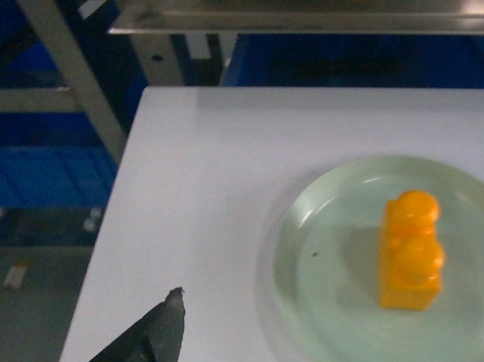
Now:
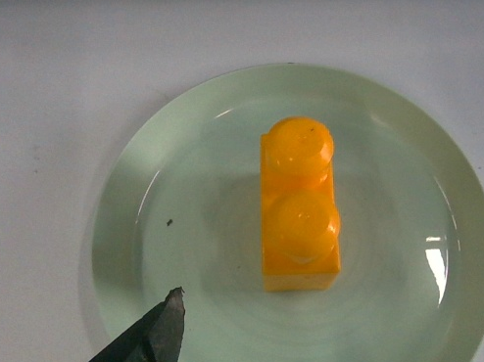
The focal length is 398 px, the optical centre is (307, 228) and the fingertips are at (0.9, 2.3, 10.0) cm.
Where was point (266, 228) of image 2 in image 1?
[393, 258]
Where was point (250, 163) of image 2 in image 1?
[370, 220]
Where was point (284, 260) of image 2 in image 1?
[404, 279]
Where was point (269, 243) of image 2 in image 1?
[396, 266]
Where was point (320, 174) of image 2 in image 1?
[428, 228]
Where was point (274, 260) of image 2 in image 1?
[397, 279]
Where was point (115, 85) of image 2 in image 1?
[280, 162]
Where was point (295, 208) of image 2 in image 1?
[416, 244]
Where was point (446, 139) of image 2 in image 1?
out of view
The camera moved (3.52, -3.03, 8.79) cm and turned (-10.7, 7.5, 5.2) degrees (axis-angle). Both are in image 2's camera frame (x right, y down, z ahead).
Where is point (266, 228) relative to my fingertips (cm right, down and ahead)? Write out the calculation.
Same point in image 1: (393, 258)
Lens distortion: small
Without the rotation = (393, 258) rotated by (10.7, -7.5, -5.2) degrees = (339, 178)
Disparity in x = 339 - 266 = 73 px
Pixels from centre = 339 - 307 = 32 px
Depth = (focal length × move right - pixels from centre × move ahead) / disparity = (398 × 3.52 - 32 × 8.79) / 73 = (1400.96 - 281.28) / 73 = 1119.68 / 73 = 15.3 cm
Right of the camera = (x - centre x) × depth / focal length = (266 - 307) × 15.3 / 398 = -1.6 cm
Down from the camera = (y - centre y) × depth / focal length = (228 - 228) × 15.3 / 398 = 0.0 cm
Offset = (right, down, depth) - fingertips = (-1.6, 0.0, 15.3) - (0.9, 2.3, 10.0) = (-2.5, -2.3, 5.3) cm
Between the fingers? no
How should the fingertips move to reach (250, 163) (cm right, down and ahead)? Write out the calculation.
Same point in image 1: (370, 220)
Lens distortion: small
Without the rotation = (370, 220) rotated by (10.7, -7.5, -5.2) degrees = (314, 142)
Disparity in x = 314 - 250 = 64 px
Pixels from centre = 314 - 307 = 7 px
Depth = (focal length × move right - pixels from centre × move ahead) / disparity = (398 × 3.52 - 7 × 8.79) / 64 = (1400.96 - 61.53) / 64 = 1339.43 / 64 = 20.9 cm
Right of the camera = (x - centre x) × depth / focal length = (250 - 307) × 20.9 / 398 = -3.0 cm
Down from the camera = (y - centre y) × depth / focal length = (163 - 228) × 20.9 / 398 = -3.4 cm
Offset = (right, down, depth) - fingertips = (-3.0, -3.4, 20.9) - (0.9, 2.3, 10.0) = (-3.9, -5.7, 10.9) cm
Between the fingers? no
